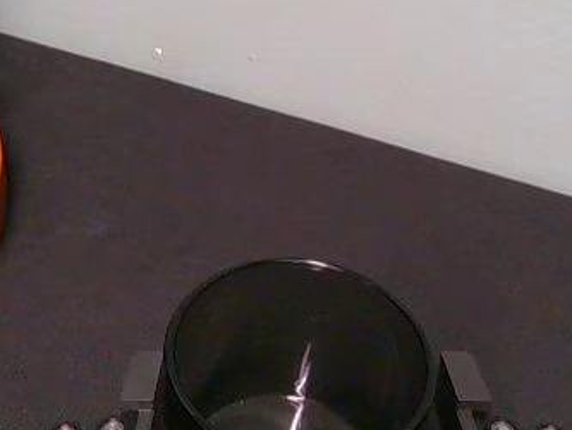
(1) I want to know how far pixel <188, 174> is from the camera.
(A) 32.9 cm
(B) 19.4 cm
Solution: A
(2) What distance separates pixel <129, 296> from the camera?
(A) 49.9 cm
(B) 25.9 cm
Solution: B
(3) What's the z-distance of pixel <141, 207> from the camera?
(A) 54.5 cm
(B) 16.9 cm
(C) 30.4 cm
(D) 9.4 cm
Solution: C
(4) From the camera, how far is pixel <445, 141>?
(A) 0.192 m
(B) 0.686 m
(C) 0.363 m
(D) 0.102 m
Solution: C
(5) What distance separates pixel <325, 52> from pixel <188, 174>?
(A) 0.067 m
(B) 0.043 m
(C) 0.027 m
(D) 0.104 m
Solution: D
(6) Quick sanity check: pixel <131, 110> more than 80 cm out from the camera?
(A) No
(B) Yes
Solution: A
